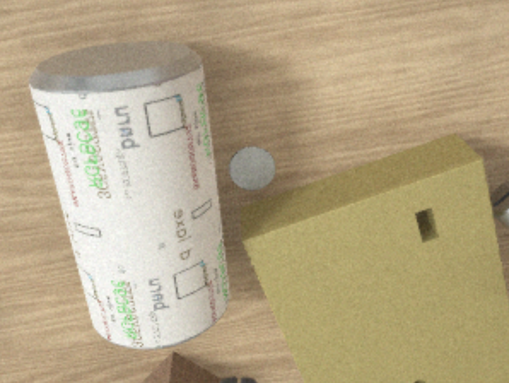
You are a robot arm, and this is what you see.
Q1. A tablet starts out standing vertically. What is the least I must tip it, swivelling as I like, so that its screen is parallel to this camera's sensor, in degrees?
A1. 64

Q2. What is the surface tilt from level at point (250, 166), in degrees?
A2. 0

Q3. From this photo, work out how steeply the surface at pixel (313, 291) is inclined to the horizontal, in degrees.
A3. 0

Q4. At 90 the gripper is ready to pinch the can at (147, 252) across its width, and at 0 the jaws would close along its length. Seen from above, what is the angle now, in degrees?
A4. 87

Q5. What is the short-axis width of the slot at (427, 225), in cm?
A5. 0.8

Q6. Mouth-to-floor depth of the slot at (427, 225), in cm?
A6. 1.5

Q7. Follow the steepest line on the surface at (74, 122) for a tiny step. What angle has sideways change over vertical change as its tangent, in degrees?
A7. 68

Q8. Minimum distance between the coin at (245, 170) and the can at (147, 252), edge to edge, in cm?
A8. 1.6

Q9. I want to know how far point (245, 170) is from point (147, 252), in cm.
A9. 7.6

